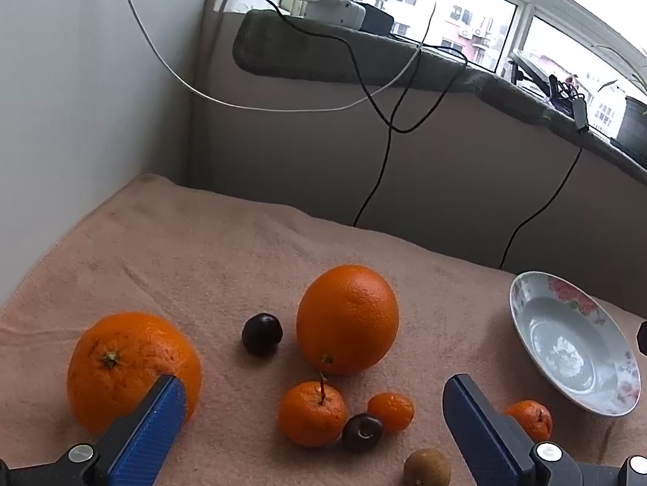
Suppose a toy car drives from the brownish round fruit at (427, 470) straight to the photo's left side. Does it have to cross the middle of the photo?
Yes.
Sweeping a vertical line from the image's left edge toward its right, would it reach the brownish round fruit at (427, 470) before the dark round plum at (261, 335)?
No.
In top-left-origin pixel coordinates, is the y of the brownish round fruit at (427, 470) minus the y of the dark round plum negative or positive?
Positive.
After rotating the image 180 degrees, would the brownish round fruit at (427, 470) be shown higher than the dark round plum?
Yes.
